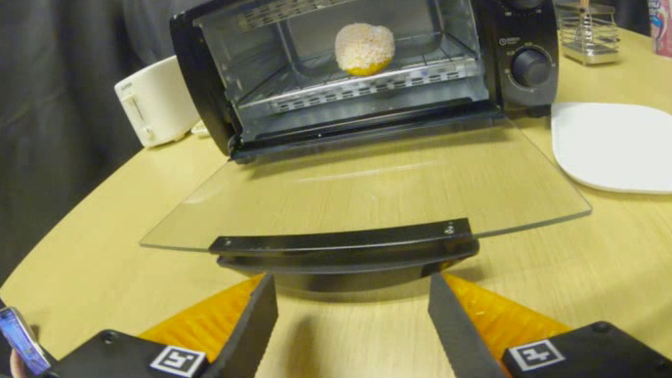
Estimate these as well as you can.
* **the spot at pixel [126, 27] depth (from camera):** 71cm.
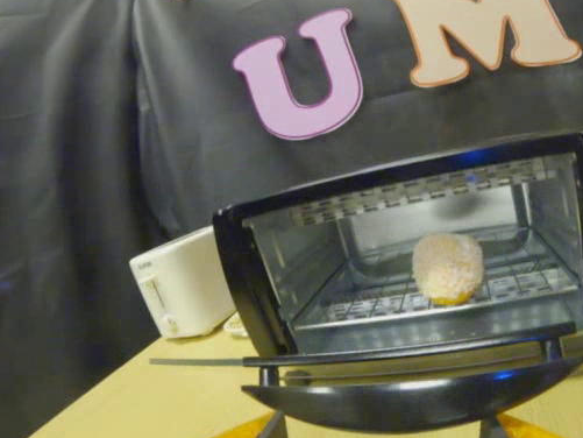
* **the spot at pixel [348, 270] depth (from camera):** 47cm.
